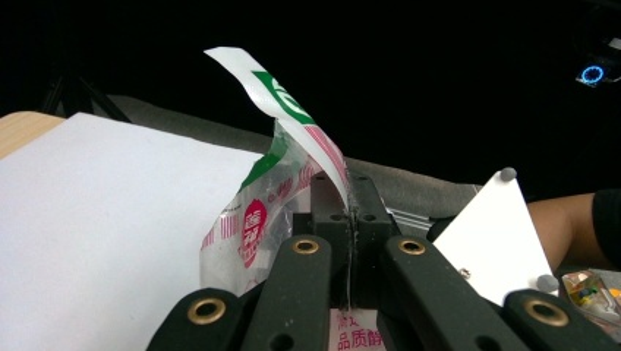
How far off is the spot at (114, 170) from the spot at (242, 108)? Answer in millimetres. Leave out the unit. 1139
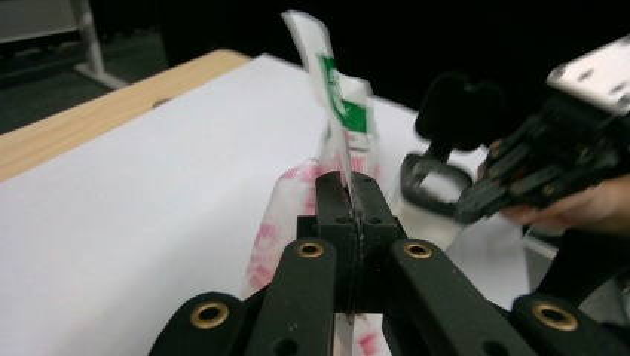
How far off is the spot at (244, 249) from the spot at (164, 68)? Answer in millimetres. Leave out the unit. 2014
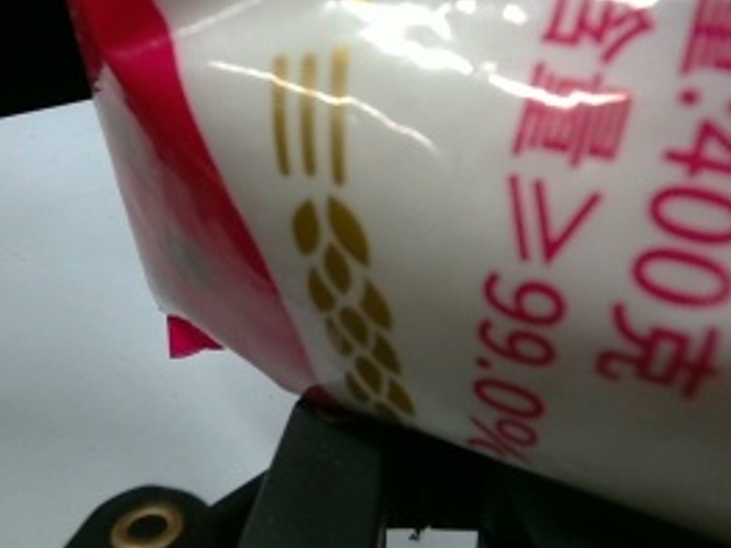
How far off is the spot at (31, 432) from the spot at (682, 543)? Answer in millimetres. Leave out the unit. 206
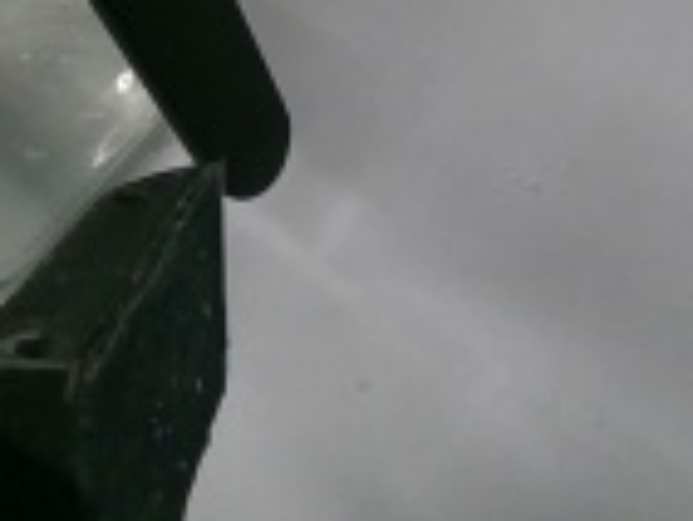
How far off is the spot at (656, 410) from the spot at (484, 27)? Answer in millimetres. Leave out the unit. 79
